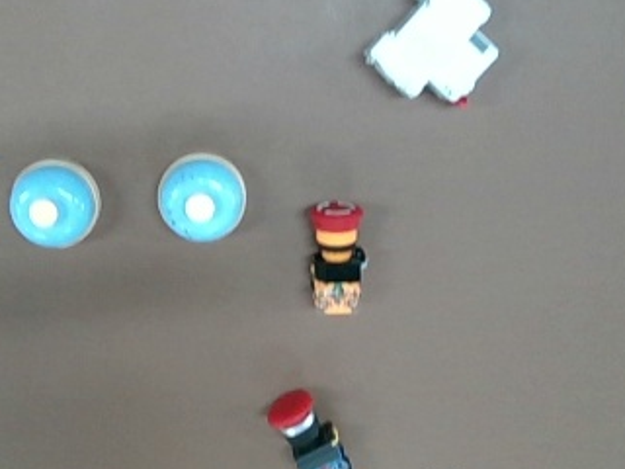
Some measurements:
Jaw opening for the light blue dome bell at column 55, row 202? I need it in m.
0.060
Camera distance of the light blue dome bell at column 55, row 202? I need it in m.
0.517
